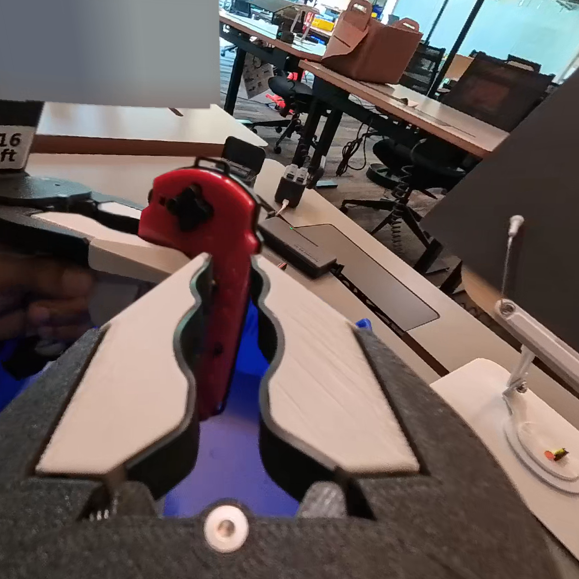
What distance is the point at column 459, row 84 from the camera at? ~2.40 m
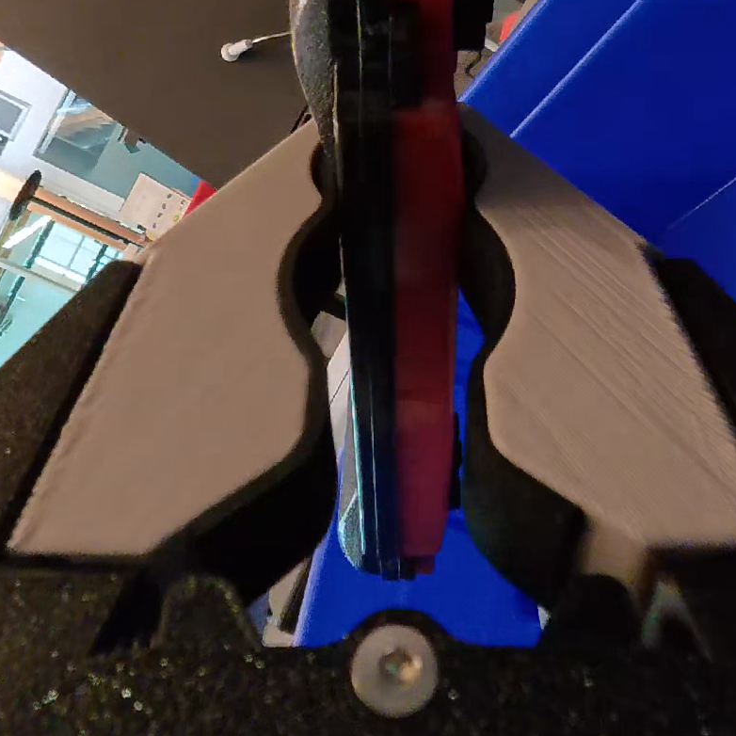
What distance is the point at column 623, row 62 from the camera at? ~0.24 m
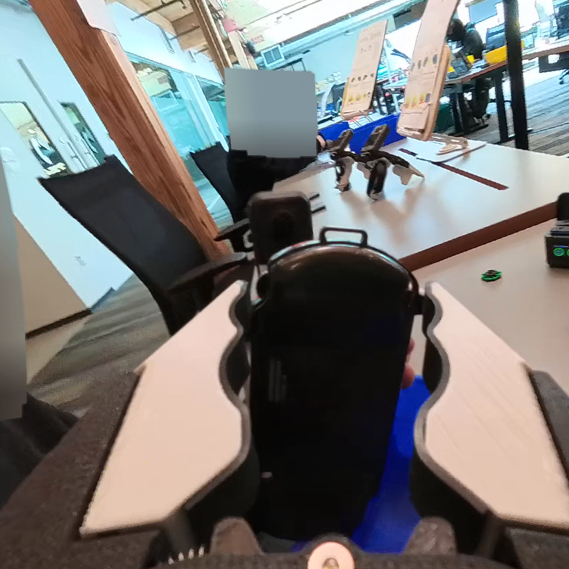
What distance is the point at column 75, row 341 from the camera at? ~3.71 m
